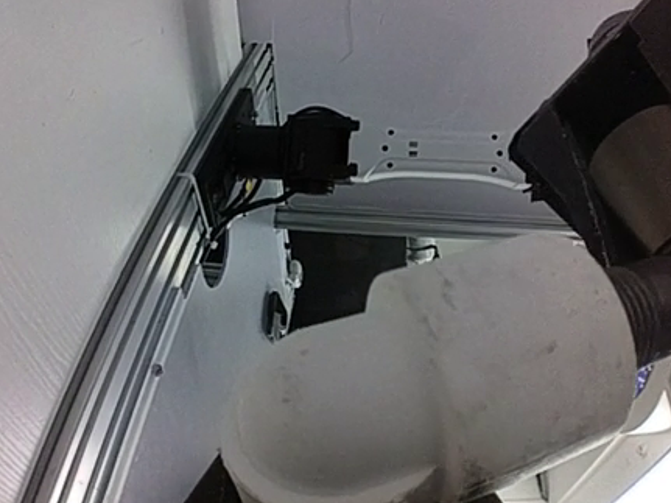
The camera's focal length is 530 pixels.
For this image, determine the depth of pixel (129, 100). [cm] 37.8
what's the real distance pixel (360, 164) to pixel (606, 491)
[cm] 412.0
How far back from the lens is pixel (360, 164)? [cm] 57.3
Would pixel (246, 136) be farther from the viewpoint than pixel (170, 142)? Yes.
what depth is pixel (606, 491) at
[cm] 351.3
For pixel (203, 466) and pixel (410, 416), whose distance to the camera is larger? pixel (203, 466)
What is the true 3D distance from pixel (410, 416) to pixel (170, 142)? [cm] 44.5
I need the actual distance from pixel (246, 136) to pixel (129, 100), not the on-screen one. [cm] 21.2
